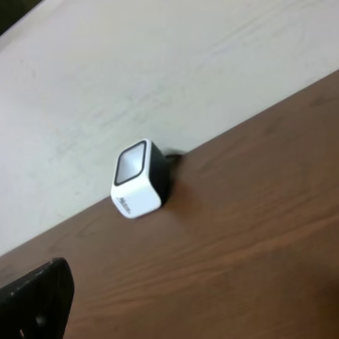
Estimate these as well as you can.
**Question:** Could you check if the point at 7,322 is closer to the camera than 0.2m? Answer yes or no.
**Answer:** Yes.

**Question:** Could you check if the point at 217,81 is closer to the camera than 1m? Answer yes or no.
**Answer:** Yes.

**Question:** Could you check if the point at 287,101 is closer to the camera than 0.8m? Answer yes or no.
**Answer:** Yes.

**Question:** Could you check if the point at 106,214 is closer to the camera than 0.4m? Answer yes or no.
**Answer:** No.

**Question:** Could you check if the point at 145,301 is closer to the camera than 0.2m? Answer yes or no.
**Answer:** No.

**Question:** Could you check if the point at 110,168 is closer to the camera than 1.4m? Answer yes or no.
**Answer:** Yes.

